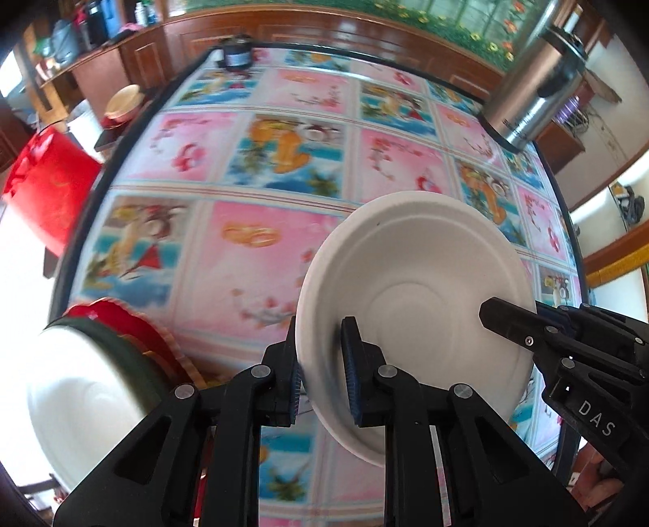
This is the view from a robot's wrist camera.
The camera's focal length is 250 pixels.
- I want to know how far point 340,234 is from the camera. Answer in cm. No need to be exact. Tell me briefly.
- Relative to the camera, point 340,234 sits at a depth of 10cm.
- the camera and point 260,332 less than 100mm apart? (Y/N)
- N
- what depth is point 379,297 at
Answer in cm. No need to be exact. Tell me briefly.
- Point 379,297 lies at roughly 13cm from the camera.
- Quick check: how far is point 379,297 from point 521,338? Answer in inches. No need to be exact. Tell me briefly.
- Taking depth into account, point 379,297 and point 521,338 are 3in apart.
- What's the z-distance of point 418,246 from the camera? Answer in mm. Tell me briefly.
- From the lens, point 418,246 is about 127mm away.
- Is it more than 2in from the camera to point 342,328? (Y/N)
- Y
